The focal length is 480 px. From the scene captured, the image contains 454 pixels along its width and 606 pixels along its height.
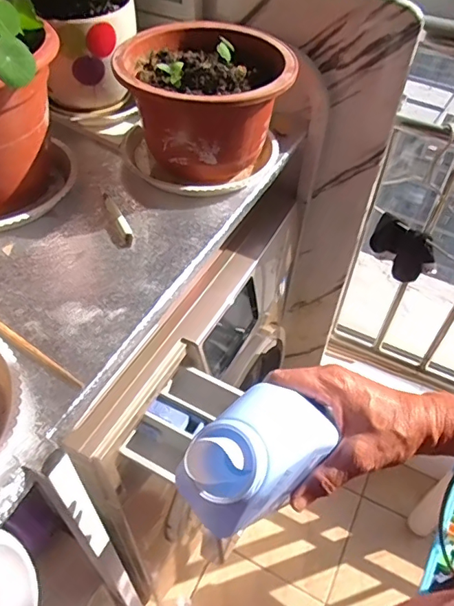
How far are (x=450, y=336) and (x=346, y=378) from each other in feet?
4.029

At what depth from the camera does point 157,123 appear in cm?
62.1

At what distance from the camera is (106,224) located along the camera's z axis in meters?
0.643

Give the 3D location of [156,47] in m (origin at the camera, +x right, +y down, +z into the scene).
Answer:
(-0.101, -0.364, 0.689)

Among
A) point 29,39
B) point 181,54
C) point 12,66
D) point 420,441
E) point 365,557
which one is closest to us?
point 420,441

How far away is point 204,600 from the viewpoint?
3.789ft

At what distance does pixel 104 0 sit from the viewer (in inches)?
27.56

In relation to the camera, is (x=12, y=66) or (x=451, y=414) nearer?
(x=451, y=414)

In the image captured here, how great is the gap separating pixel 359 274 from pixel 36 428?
4.288 feet

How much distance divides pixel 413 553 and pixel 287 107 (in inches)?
45.60

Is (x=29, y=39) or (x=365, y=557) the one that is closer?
(x=29, y=39)

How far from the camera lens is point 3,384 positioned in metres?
0.470

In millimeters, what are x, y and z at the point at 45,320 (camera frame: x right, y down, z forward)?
(-199, 19, 530)

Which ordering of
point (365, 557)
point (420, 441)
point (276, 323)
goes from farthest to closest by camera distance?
1. point (365, 557)
2. point (276, 323)
3. point (420, 441)

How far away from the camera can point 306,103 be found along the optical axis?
81.0 centimetres

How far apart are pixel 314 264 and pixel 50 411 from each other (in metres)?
0.732

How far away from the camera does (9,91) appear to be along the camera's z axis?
0.512 metres

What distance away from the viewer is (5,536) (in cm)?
20.8

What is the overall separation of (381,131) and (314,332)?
21.51 inches

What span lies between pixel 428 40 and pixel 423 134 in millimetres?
154

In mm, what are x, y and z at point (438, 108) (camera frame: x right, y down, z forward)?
(354, -325, 808)

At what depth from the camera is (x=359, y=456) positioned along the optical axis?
1.149 ft

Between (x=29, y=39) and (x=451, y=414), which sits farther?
(x=29, y=39)
